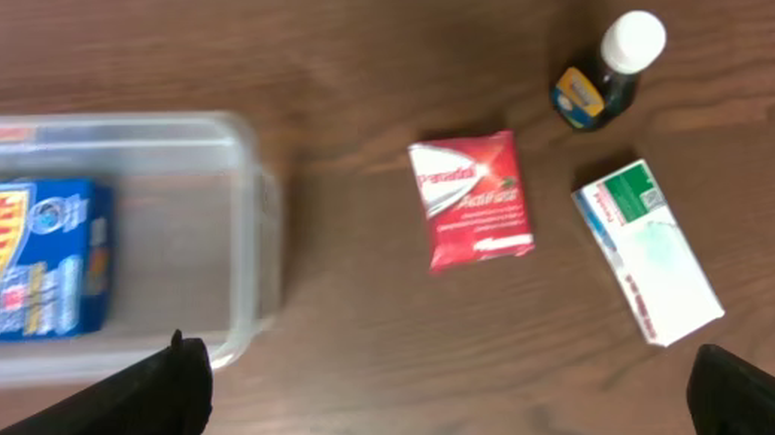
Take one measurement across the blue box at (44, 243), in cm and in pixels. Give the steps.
Real span ~ 9.9 cm
Edges: (44, 181), (44, 338)
Span in the image = 338 - 181 = 157 px
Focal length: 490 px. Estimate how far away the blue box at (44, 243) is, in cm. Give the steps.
Distance = focal length * real span / span in the image = 490 * 9.9 / 157 = 30.9 cm
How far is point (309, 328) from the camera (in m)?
0.334
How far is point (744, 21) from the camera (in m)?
0.399
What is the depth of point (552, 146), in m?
0.368
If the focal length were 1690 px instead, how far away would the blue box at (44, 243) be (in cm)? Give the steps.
Distance = focal length * real span / span in the image = 1690 * 9.9 / 157 = 106.6 cm
